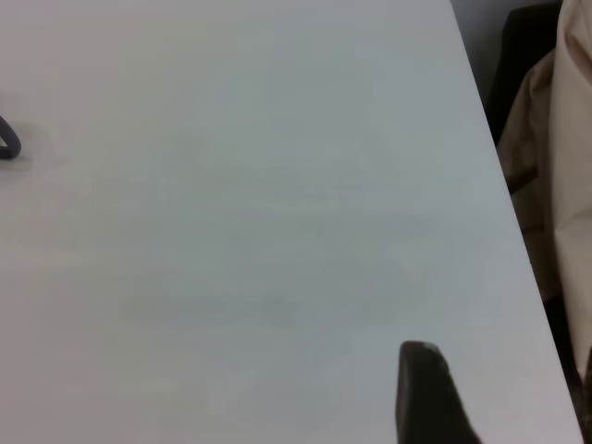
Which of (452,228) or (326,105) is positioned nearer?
(452,228)

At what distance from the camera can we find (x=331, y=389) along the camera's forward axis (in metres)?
0.464

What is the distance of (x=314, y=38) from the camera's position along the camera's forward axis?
0.685 metres

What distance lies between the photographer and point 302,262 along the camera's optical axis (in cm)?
52.5

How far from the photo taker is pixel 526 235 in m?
0.705

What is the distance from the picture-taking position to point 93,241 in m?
0.526

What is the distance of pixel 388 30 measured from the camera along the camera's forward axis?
70.0 cm

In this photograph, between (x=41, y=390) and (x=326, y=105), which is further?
(x=326, y=105)

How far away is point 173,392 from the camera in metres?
0.457

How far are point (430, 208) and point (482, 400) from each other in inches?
7.43

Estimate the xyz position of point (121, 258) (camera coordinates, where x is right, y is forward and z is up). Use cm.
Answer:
(-15.5, 51.8, -2.9)

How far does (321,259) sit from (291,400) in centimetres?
13.3

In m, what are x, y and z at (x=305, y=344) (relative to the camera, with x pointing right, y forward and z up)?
(0.013, 0.483, -0.101)

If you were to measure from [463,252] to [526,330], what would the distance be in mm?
88

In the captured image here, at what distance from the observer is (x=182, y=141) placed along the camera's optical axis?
592 millimetres

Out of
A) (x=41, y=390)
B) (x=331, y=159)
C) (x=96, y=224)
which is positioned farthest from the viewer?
(x=331, y=159)

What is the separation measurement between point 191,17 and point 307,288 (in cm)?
38.8

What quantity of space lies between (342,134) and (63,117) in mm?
297

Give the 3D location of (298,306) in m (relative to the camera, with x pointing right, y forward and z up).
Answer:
(0.006, 0.501, -0.071)

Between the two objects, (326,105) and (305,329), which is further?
(326,105)

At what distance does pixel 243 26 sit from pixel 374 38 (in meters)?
0.160

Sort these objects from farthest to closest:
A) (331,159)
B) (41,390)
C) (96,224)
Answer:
(331,159) → (96,224) → (41,390)

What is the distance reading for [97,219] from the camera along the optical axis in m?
0.538
